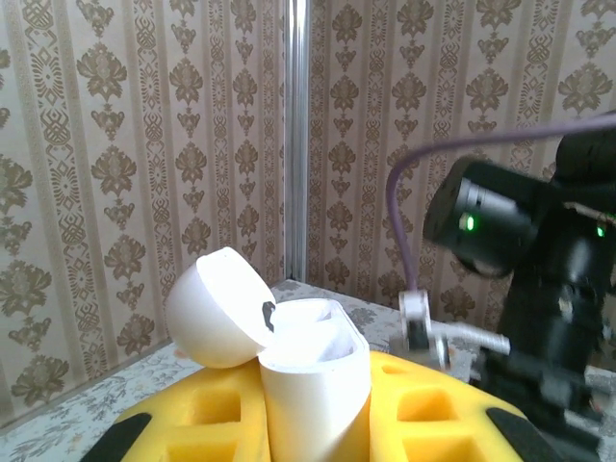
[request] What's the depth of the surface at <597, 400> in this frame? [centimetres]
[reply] 21.2 centimetres.
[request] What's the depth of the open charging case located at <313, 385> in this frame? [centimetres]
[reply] 6.2 centimetres.
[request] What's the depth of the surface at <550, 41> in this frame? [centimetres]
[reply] 58.8 centimetres.
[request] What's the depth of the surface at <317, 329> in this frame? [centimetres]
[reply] 7.9 centimetres.
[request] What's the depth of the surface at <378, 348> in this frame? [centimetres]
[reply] 63.4 centimetres.
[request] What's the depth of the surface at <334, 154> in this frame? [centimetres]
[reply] 84.5 centimetres.
